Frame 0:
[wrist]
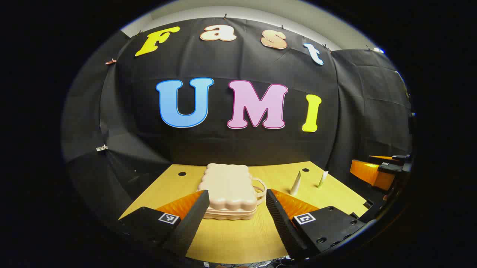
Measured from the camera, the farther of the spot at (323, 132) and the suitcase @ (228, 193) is the spot at (323, 132).
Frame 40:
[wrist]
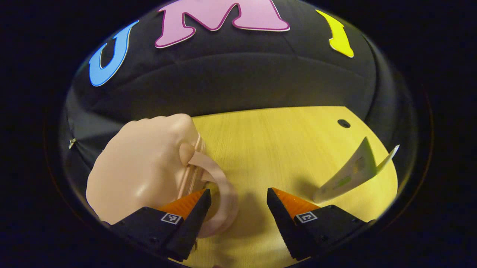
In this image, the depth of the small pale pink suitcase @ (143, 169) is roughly 11.2 cm.
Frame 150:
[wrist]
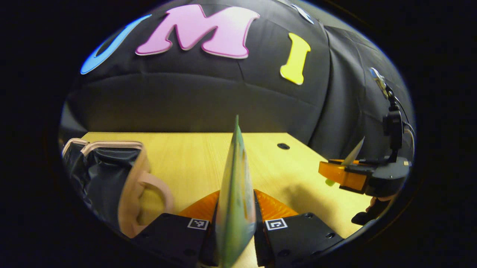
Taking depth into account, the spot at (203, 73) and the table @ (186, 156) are 28.1 cm apart.
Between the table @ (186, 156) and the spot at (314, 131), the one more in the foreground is the table @ (186, 156).
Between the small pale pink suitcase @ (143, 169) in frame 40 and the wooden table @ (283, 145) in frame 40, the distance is 29.3 cm.
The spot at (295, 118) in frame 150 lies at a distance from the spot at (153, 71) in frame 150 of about 61.9 cm.
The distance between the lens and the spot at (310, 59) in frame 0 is 57.5 cm.
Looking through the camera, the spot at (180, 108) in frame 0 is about 58.8 cm away.
